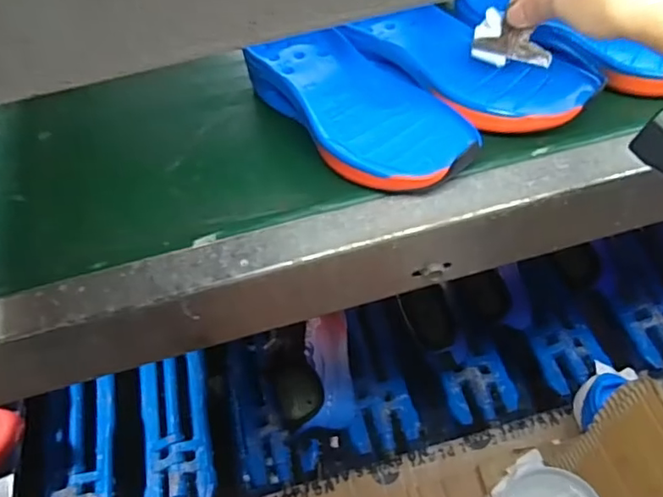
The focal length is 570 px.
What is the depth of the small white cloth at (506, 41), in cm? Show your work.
Endpoints: (480, 22), (548, 67)
Actual size ~ 6.3 cm
Size in pixels = sqrt((548 - 480)**2 + (67 - 22)**2) = 82 px
Distance = focal length * actual size / size in pixels = 570 * 6.3 / 82 = 43.8 cm
